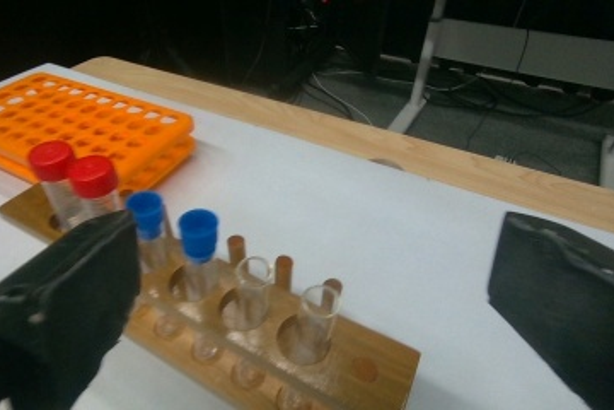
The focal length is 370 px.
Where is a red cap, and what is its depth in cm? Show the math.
Pixel: (91, 171)
Endpoints: (92, 156), (92, 197)
Size in the image = 197 − 156 = 41 px
True size ≈ 2.0 cm
Depth = focal length × true size / size in the image = 370 × 2.0 / 41 = 18.0 cm
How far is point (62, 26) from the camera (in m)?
1.234
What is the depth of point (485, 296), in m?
0.267
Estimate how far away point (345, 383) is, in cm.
14.2
